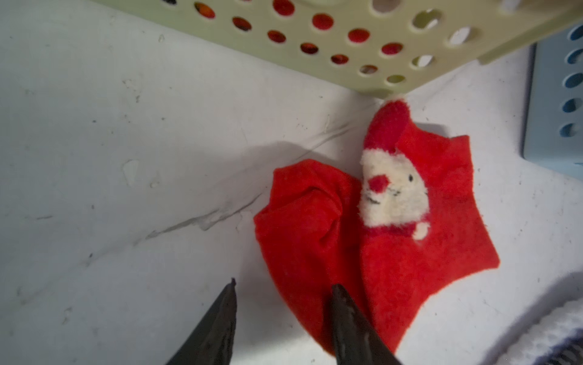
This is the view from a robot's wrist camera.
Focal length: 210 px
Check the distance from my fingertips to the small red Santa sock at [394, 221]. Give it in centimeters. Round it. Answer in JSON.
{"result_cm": 6}
